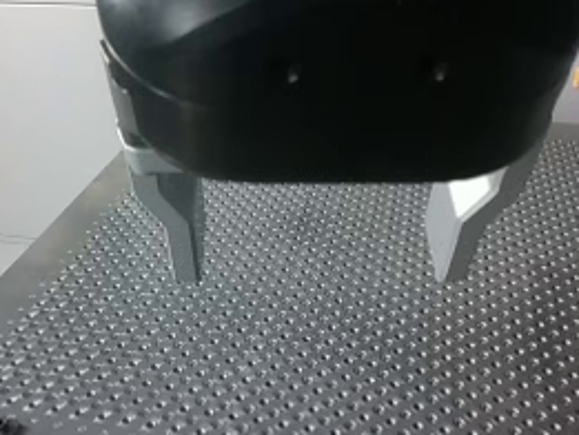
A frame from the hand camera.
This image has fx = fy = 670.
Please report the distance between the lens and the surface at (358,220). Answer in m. That's 0.766 meters.
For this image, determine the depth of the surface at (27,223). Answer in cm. 193.7 centimeters.
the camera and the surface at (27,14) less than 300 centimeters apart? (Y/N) Y
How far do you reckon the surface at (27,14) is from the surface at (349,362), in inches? Around 52.5 inches.
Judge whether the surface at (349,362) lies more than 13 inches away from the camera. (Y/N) Y
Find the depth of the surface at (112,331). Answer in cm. Looks like 60.3 centimeters.
